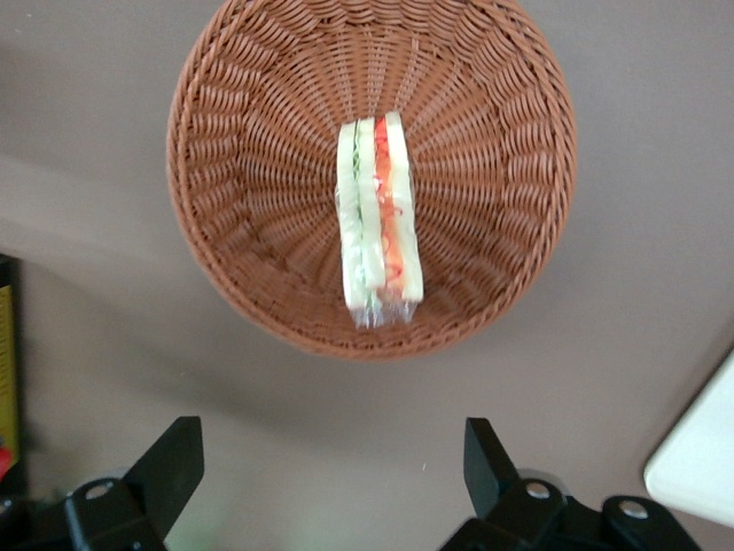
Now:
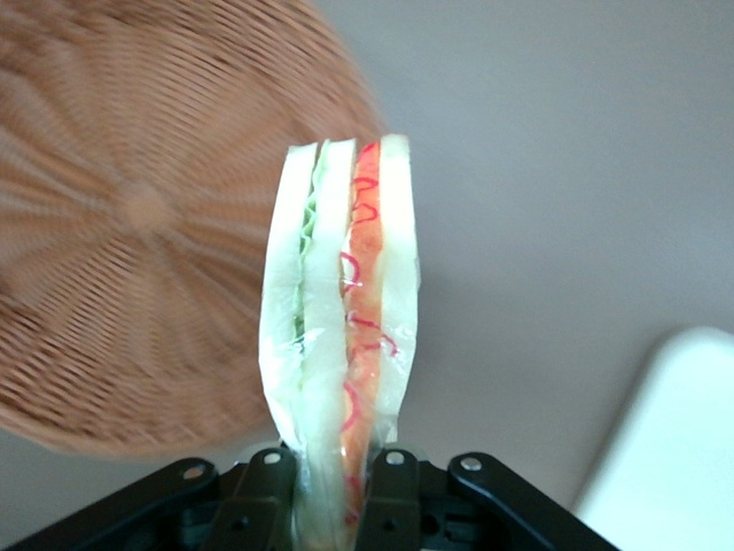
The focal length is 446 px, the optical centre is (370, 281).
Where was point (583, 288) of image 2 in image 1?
[713, 227]
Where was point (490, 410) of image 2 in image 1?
[619, 325]
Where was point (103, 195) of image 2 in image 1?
[329, 163]
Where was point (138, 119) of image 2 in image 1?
[357, 102]
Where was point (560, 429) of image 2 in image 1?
[677, 341]
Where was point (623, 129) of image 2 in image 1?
out of view
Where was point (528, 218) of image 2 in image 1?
[670, 170]
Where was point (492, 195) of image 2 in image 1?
[641, 151]
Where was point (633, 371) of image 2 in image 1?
out of view
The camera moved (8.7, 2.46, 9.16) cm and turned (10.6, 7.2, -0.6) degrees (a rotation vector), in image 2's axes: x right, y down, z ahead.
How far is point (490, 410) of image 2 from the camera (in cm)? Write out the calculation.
Match in image 1: (619, 325)
Lens distortion: small
With the camera's turn undone = (619, 325) rotated by (-10.6, -7.2, 0.6) degrees = (556, 408)
Disparity in x = 556 - 490 = 66 px
Pixels from centre = 556 - 370 = 186 px
Depth = (focal length * move right - pixels from centre * move ahead) / disparity = (446 * 8.7 - 186 * 9.16) / 66 = (3880.2 - 1703.76) / 66 = 2176.44 / 66 = 33.0 cm
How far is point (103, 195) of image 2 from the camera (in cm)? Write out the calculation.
Match in image 1: (329, 163)
Lens distortion: small
With the camera's turn undone = (329, 163) rotated by (-10.6, -7.2, 0.6) degrees = (274, 246)
Disparity in x = 274 - 103 = 171 px
Pixels from centre = 274 - 370 = -96 px
Depth = (focal length * move right - pixels from centre * move ahead) / disparity = (446 * 8.7 - (-96) * 9.16) / 171 = (3880.2 - (-879.36)) / 171 = 4759.56 / 171 = 27.8 cm
